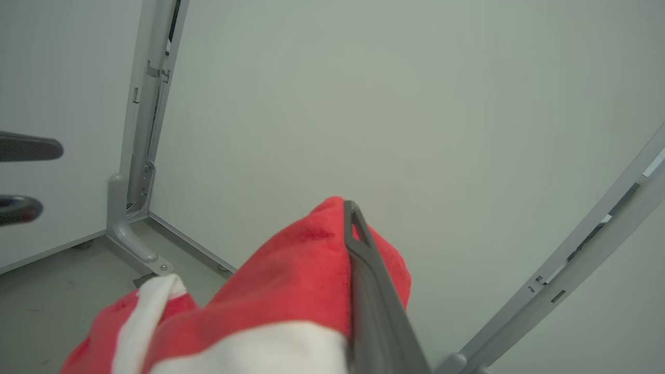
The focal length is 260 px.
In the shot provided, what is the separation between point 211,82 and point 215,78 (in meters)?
0.016

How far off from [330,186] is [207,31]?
0.456m

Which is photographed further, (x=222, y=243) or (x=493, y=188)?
(x=222, y=243)

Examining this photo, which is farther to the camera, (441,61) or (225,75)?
(225,75)

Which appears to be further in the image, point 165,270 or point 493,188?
point 165,270

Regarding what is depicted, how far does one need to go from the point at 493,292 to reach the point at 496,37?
49.3cm

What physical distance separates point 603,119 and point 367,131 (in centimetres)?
40.2

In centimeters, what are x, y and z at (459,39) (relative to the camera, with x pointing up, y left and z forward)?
(26.0, -22.5, 43.9)

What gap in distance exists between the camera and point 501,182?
0.478m

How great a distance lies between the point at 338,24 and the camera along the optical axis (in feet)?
1.609

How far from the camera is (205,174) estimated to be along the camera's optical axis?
0.684m

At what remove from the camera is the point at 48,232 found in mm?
522

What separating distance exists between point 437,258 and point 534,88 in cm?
36.8

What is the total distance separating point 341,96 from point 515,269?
0.499 m

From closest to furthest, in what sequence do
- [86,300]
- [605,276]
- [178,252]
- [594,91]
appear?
[594,91]
[605,276]
[86,300]
[178,252]

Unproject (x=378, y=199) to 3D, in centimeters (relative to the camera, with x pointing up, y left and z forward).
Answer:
(-2.6, -10.5, 55.8)

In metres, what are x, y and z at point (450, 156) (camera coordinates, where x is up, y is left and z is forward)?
(0.061, -0.232, 0.493)

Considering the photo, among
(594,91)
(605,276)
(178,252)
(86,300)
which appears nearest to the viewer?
(594,91)

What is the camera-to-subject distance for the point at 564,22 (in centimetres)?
38.7

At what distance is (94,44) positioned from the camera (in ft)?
1.428

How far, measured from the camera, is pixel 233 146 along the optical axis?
63.5 centimetres

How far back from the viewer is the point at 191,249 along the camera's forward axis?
0.827 metres

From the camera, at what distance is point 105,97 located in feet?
1.629
